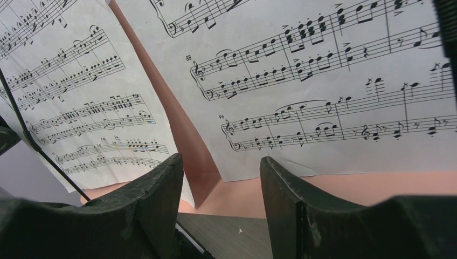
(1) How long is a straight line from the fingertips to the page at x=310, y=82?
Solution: 2.8 inches
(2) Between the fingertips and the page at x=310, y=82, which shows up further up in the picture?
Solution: the page at x=310, y=82
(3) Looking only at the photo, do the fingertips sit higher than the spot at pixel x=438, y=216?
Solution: yes
